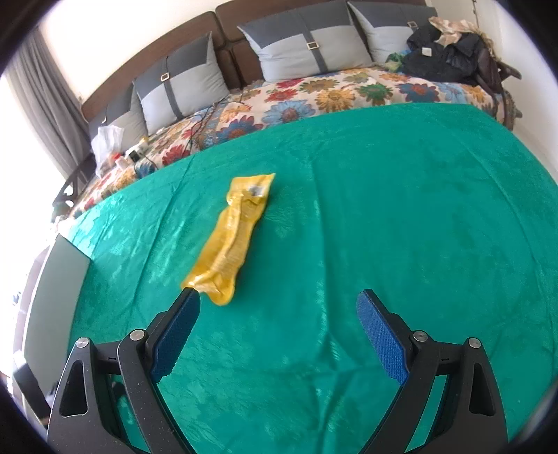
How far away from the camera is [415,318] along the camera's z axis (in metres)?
0.124

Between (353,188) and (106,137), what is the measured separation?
5.008 ft

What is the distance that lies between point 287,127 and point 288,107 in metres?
0.318

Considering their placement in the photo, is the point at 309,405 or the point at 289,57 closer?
the point at 309,405

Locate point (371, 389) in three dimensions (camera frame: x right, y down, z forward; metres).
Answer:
(0.068, 0.111, 0.107)

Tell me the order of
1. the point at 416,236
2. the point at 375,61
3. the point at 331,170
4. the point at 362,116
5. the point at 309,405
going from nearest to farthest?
the point at 309,405
the point at 416,236
the point at 331,170
the point at 362,116
the point at 375,61

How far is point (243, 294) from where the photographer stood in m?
0.188

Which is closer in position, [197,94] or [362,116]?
[362,116]

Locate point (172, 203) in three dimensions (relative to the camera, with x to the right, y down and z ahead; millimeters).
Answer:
(-168, -45, 325)

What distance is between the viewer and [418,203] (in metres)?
0.178

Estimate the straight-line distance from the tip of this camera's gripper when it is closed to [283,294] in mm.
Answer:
51

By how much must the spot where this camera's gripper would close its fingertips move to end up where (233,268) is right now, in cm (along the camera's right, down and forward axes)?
(-3.8, -0.2, 5.8)

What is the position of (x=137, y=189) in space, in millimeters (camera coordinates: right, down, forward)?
(-327, -97, 429)

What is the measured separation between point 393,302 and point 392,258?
3.9 centimetres

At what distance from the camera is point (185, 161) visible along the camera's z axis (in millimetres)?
411

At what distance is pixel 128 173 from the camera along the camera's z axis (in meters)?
0.790

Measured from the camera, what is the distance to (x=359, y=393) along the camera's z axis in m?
0.108

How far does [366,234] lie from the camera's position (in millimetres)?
181

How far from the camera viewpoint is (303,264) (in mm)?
187

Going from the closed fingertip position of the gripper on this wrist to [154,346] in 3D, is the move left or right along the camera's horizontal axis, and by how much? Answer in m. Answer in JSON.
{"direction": "left", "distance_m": 0.045}

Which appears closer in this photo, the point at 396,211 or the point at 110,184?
the point at 396,211

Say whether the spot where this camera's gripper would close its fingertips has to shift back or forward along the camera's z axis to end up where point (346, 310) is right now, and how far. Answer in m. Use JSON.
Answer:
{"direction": "forward", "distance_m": 0.020}

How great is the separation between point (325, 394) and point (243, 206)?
0.638ft

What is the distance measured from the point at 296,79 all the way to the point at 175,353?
1048 millimetres

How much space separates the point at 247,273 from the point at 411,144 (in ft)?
0.864

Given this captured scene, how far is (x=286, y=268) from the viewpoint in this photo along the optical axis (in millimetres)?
190

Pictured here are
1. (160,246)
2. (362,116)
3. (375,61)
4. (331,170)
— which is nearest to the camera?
(331,170)
